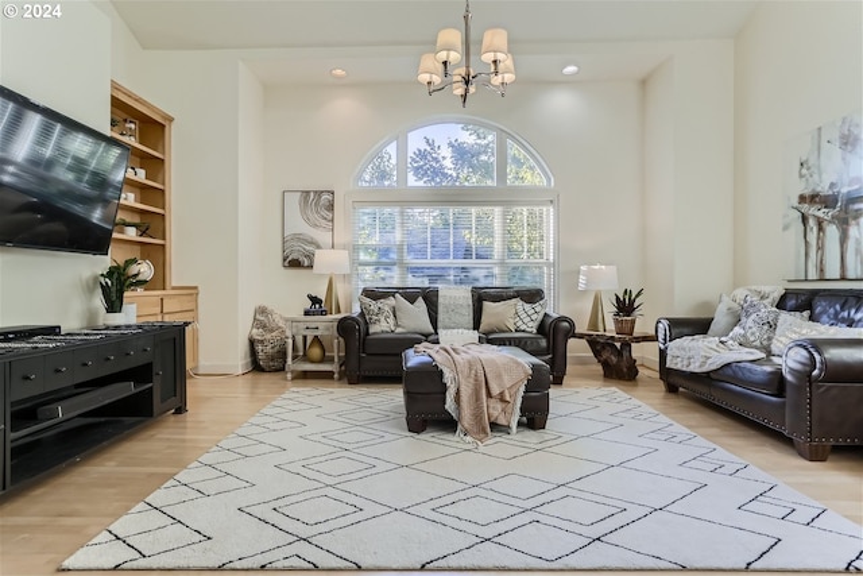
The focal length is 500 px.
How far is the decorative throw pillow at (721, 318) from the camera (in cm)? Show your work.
Opposite edges: (727, 295), (711, 336)
Physical size ≈ 37.6 cm
Size in pixels = √((727 − 711)² + (336 − 295)²) = 44 px
Distance from the camera = focal length × physical size ÷ size in pixels = 500 × 37.6 ÷ 44 = 427.3 cm
